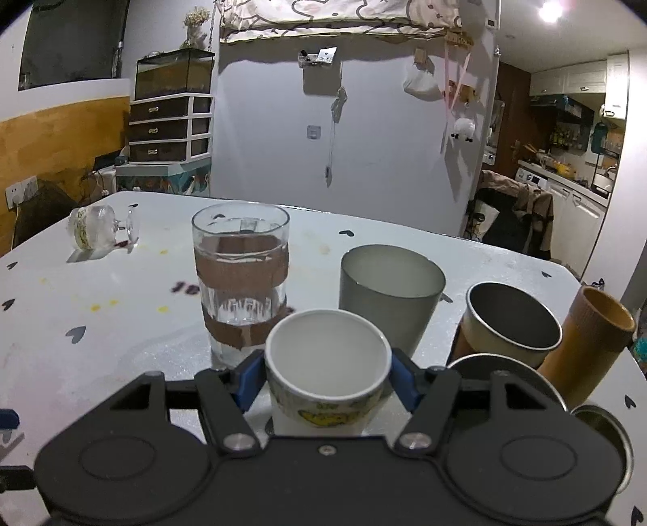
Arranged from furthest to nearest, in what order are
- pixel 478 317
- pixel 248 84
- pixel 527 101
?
pixel 527 101 > pixel 248 84 > pixel 478 317

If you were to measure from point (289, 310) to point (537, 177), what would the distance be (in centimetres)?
266.0

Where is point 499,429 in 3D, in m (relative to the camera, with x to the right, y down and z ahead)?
(0.038, 0.033, 0.054)

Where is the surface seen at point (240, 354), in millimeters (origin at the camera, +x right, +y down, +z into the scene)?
(-73, 59, 232)

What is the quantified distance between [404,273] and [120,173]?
4.037ft

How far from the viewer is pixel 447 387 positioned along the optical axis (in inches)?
3.09

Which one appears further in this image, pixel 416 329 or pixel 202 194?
pixel 202 194

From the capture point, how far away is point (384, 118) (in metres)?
0.96

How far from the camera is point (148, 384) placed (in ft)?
0.25

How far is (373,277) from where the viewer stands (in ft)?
0.72

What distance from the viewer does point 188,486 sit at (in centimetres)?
3.9

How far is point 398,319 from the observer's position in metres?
0.18

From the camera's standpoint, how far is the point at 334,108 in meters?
0.98

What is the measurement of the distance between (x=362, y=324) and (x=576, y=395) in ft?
0.69

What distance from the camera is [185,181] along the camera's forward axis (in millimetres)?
1019

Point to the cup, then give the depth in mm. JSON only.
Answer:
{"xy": [327, 364], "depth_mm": 151}

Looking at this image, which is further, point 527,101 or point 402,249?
point 527,101

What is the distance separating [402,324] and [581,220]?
2.05 meters
